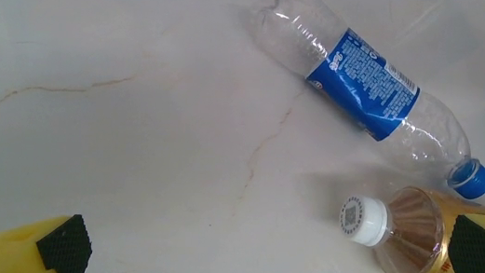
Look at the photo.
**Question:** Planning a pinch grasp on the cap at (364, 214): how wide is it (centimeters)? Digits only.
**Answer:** 3.2

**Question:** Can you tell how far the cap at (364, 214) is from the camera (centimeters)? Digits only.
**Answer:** 22.6

